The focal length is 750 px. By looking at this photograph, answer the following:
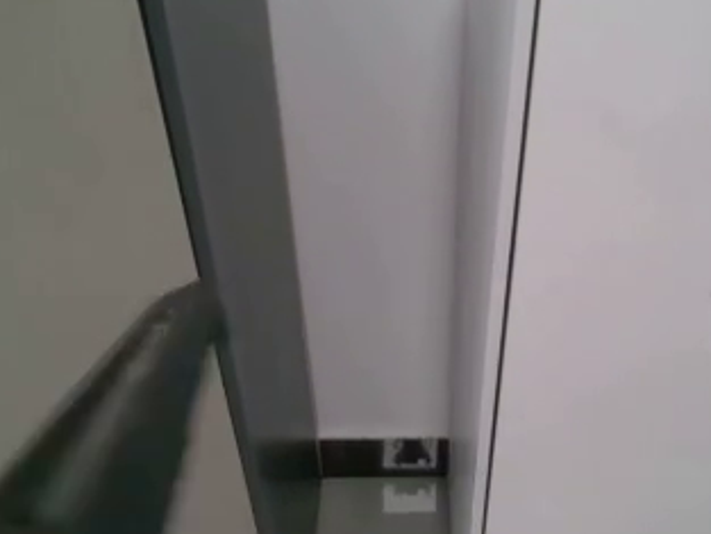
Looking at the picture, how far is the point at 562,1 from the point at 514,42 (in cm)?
3.2

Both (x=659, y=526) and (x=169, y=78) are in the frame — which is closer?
(x=169, y=78)

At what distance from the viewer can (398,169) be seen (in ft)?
2.527

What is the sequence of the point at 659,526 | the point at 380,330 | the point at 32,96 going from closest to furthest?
the point at 32,96 < the point at 659,526 < the point at 380,330

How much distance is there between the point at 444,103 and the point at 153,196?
1.160ft

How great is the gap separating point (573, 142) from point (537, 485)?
317 mm

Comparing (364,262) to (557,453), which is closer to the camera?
(557,453)

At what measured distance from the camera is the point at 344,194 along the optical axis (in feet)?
2.595

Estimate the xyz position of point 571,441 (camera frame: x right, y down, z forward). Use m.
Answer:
(0.175, 0.141, 0.579)

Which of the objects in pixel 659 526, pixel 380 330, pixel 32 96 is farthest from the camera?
pixel 380 330

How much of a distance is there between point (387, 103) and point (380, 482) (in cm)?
54.7

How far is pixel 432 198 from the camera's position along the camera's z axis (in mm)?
784

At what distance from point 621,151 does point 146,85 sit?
0.901ft

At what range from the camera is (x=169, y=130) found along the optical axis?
17.88 inches

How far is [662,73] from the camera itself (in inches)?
16.19

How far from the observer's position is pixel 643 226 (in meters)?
0.462

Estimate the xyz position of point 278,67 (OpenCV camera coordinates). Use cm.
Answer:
(-7.1, -18.8, 72.9)

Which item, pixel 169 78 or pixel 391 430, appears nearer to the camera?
pixel 169 78

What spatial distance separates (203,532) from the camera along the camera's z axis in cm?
66.0

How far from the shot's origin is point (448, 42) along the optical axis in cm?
69.7

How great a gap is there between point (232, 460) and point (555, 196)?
0.336m

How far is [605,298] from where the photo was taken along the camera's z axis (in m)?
0.494

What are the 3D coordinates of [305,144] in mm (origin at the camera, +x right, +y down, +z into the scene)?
(-48, -121, 762)
